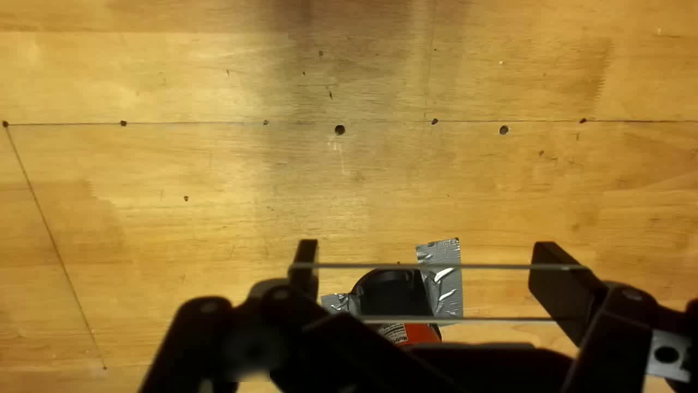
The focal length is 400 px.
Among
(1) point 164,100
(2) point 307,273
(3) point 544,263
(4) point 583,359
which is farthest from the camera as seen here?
(1) point 164,100

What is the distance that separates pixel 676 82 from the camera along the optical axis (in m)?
0.376

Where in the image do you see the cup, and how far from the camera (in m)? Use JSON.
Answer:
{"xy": [392, 298], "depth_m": 0.436}

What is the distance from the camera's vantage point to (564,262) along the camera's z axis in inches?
5.39

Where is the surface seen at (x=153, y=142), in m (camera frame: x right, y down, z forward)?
(-0.185, -0.052, 0.374)

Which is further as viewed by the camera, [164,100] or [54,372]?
[54,372]

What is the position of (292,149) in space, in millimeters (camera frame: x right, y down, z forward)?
(-57, -47, 385)

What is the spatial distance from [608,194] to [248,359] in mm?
442

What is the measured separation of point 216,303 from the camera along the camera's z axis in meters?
0.108

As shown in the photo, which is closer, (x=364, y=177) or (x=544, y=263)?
(x=544, y=263)

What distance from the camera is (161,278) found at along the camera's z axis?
0.440 metres

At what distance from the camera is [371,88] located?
0.363 meters

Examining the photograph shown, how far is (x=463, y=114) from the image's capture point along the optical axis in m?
0.379

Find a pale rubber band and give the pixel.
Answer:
[490, 267]

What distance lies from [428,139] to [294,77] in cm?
14.0

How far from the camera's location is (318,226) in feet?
1.388

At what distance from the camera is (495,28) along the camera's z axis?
34.6 centimetres

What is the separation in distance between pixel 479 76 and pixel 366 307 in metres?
0.271

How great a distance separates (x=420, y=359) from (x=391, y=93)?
0.313 metres
